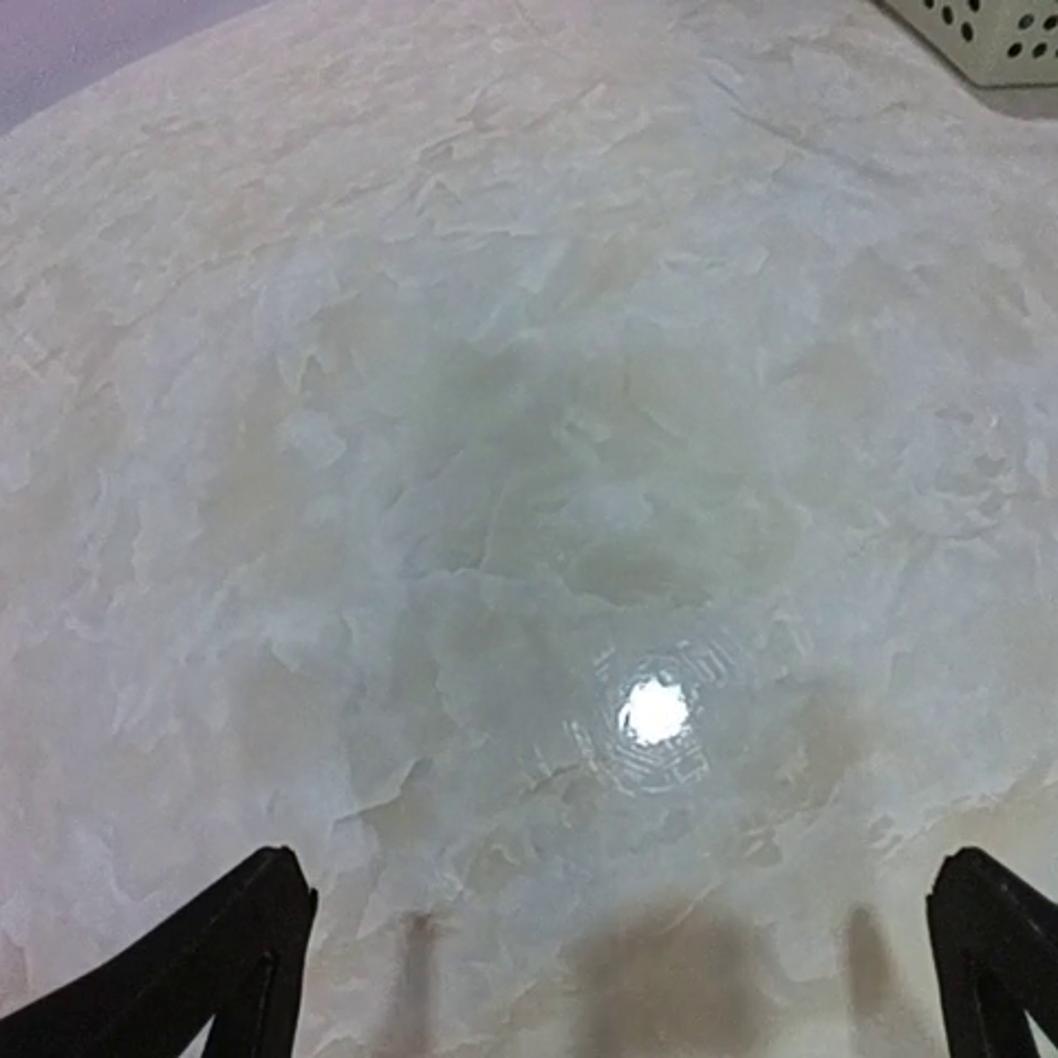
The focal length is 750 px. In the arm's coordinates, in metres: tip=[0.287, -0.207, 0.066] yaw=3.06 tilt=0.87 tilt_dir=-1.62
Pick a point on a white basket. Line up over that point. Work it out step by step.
White basket: at (1001, 42)
Going straight down, the gripper lands at: (631, 884)
Error right in the picture: about 0.156 m
Error up in the picture: about 0.285 m
Picture right, in the arm's axes = (cos(yaw), sin(yaw)) = (cos(3.06), sin(3.06)) = (-0.997, 0.082)
Picture up, in the arm's axes = (-sin(yaw), cos(yaw)) = (-0.082, -0.997)
Move = error right * picture right + error up * picture up = 0.156 * (-0.997, 0.082) + 0.285 * (-0.082, -0.997) = (-0.179, -0.271) m
Target = tip + move = (0.287, -0.207) + (-0.179, -0.271) = (0.108, -0.478) m
Length of the move = sqrt((-0.179)^2 + (-0.271)^2) = 0.325 m
Already lined up (within 0.02 m)? 0.325 >= 0.02, so no
